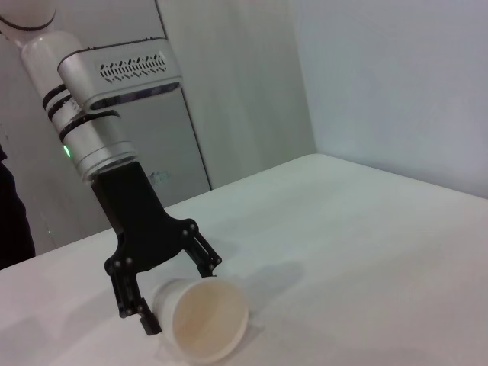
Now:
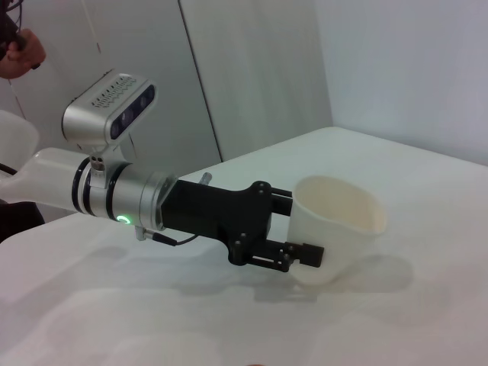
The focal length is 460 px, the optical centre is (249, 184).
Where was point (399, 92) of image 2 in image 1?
[377, 120]
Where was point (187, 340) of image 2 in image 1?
out of view
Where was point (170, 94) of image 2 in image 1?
[156, 126]
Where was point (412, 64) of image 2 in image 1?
[388, 93]
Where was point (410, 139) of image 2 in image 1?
[390, 164]
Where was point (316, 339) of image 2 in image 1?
out of view
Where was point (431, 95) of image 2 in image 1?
[407, 122]
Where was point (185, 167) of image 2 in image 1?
[174, 196]
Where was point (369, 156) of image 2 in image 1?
[352, 182]
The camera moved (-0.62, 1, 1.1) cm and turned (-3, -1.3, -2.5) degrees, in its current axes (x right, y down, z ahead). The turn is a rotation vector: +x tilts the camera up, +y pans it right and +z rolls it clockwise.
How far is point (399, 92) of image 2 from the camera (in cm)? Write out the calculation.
Same point in image 1: (377, 120)
Lens distortion: small
Corrected for the turn = (377, 120) rotated by (3, 1.3, 2.5) degrees = (393, 101)
Shift in y = 101 - 92 = 9 px, too small to triangulate
Estimated depth ≈ 70.3 cm
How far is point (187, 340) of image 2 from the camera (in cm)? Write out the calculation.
Same point in image 1: out of view, so can't triangulate
Estimated depth ≈ 40.7 cm
